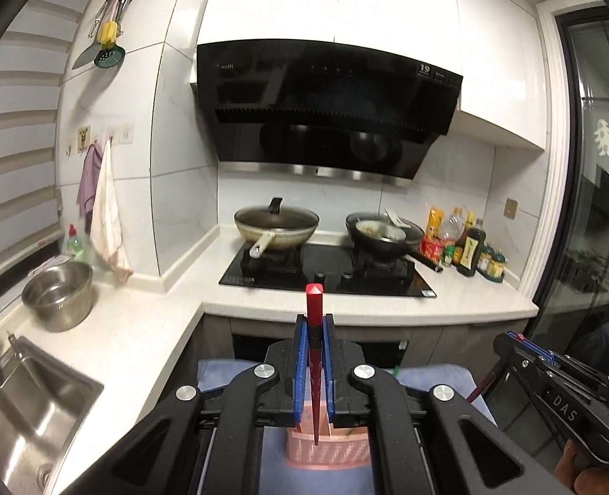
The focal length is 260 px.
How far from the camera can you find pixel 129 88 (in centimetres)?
49.3

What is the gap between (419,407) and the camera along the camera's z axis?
0.063 metres

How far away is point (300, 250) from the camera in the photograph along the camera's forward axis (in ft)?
3.547

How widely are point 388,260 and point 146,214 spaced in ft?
2.843

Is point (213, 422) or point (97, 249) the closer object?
point (213, 422)

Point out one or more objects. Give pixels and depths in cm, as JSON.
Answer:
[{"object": "pink plastic basket", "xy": [328, 452], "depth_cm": 30.2}]

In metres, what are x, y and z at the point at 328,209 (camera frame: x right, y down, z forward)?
(0.113, -0.183, 1.218)

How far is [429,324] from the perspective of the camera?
0.740 m

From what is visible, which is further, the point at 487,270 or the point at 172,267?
the point at 487,270

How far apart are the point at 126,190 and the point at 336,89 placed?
0.712m

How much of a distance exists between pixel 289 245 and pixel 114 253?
58.8 centimetres

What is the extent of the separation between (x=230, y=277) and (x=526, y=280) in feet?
4.121

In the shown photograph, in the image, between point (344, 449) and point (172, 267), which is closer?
point (344, 449)

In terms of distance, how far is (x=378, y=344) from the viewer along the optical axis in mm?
783

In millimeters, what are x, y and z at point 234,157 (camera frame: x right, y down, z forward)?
(-311, -397, 1052)

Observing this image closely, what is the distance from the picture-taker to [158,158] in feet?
2.012

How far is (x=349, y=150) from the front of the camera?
100.5 cm

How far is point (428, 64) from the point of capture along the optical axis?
0.598m
